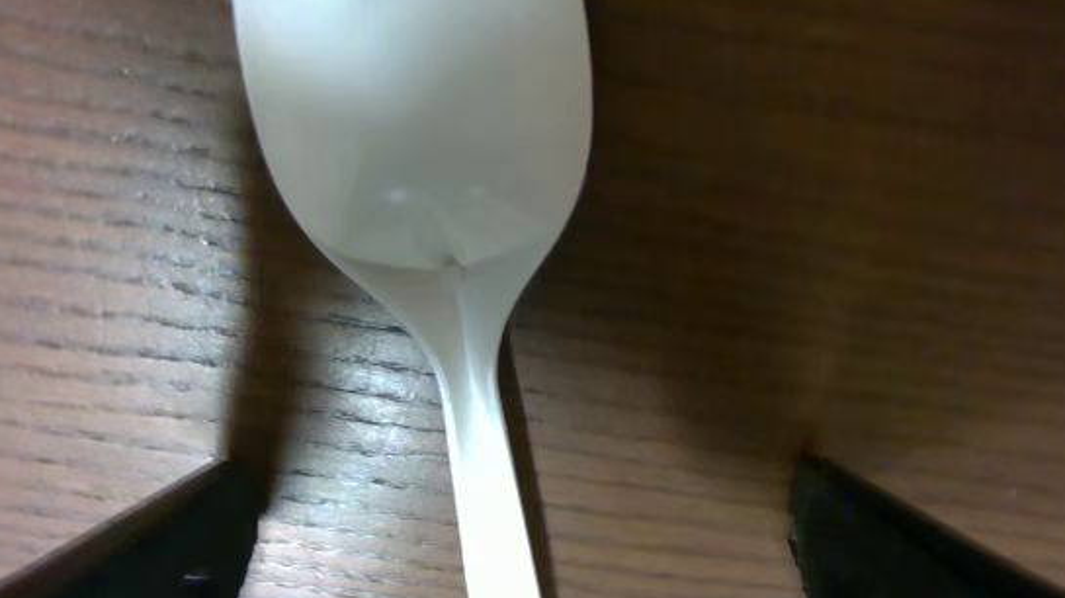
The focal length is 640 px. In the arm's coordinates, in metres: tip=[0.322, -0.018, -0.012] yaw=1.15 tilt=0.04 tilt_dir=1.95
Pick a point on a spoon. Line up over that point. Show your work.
Spoon: pixel (413, 43)
Spot straight below the gripper: (508, 503)
Gap right in the picture ≈ -0.011 m
Gap up in the picture ≈ 0.065 m
Picture right, in the arm's axes = (cos(yaw), sin(yaw)) = (cos(1.15), sin(1.15)) = (0.408, 0.913)
Picture up, in the arm's axes = (-sin(yaw), cos(yaw)) = (-0.913, 0.408)
Move = gap right · picture right + gap up · picture up = -0.011 · (0.408, 0.913) + 0.065 · (-0.913, 0.408) = (-0.064, 0.016) m
New position = tip + move = (0.322, -0.018) + (-0.064, 0.016) = (0.258, -0.002) m
Length of the move = √((-0.064)² + 0.016²) = 0.066 m
Already lined up (within 0.02 m)? 0.066 ≥ 0.02, so no
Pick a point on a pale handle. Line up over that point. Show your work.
Pale handle: pixel (501, 571)
Spot straight below the gripper: (508, 503)
Gap right in the picture ≈ -0.001 m
Gap up in the picture ≈ -0.015 m
Picture right, in the arm's axes = (cos(yaw), sin(yaw)) = (cos(1.15), sin(1.15)) = (0.408, 0.913)
Picture up, in the arm's axes = (-sin(yaw), cos(yaw)) = (-0.913, 0.408)
Move = gap right · picture right + gap up · picture up = -0.001 · (0.408, 0.913) + (-0.015) · (-0.913, 0.408) = (0.013, -0.007) m
New position = tip + move = (0.322, -0.018) + (0.013, -0.007) = (0.335, -0.025) m
Length of the move = √(0.013² + (-0.007)²) = 0.015 m
Already lined up (within 0.02 m)? 0.015 < 0.02, so yes
